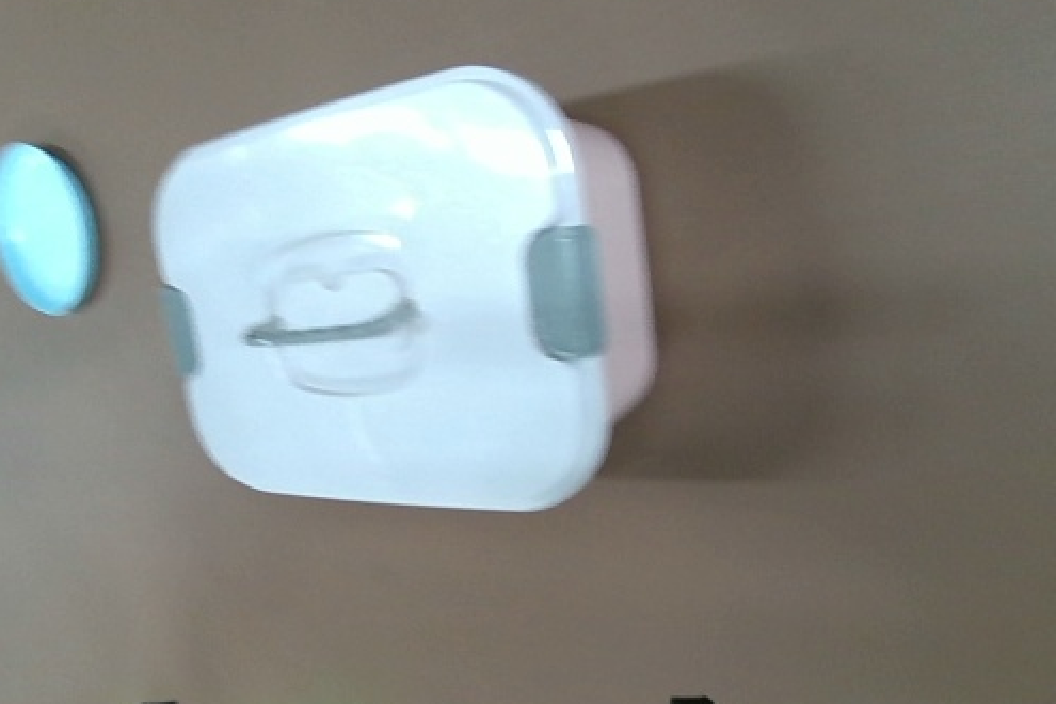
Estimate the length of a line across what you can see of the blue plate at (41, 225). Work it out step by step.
Physical size ≈ 19.0 cm
Opposite edges: (28, 143), (57, 315)
Size in the image = √((57 - 28)² + (315 - 143)²) = 174 px
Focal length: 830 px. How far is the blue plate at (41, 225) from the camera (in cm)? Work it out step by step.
Depth = focal length · physical size / size in the image = 830 · 19.0 / 174 = 90.6 cm
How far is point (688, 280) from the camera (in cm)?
53.1
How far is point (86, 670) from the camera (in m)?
1.157
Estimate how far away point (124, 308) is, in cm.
89.2
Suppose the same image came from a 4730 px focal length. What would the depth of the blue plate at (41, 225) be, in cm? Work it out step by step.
Depth = focal length · physical size / size in the image = 4730 · 19.0 / 174 = 516.5 cm
